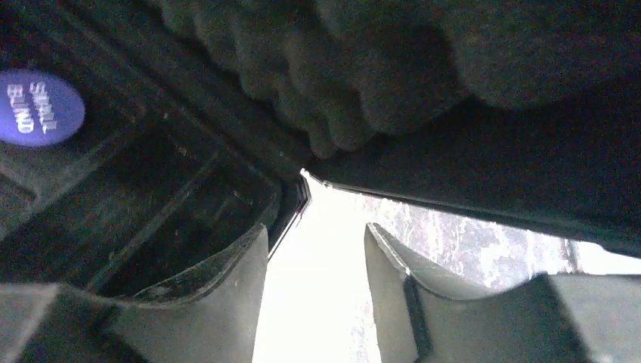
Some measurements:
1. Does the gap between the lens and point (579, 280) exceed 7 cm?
Nope.
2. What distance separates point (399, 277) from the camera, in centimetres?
8.4 cm.
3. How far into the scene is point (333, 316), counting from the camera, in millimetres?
246 mm.
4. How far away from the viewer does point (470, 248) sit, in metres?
0.373 m.
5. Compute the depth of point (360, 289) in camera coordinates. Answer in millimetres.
270 mm.
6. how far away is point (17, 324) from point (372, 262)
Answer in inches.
4.1 in.
